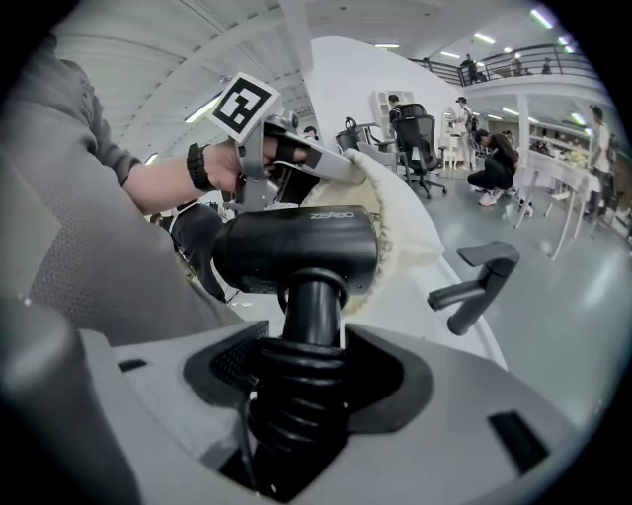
[request] Point (372,134) or point (382,317), which one's closer?
[reply] Point (382,317).
[request] which is deeper point (429,205) or point (368,136)
[reply] Point (368,136).
[request] Between point (429,205) and point (421,314), how far is it, in m?
[reply] 1.79 m.
[request] Where along the depth axis is point (421,314), counting from the camera, in m?
[reply] 0.25 m.
[request] What's the camera's distance to point (338,138), in m?
[reply] 2.26 m.
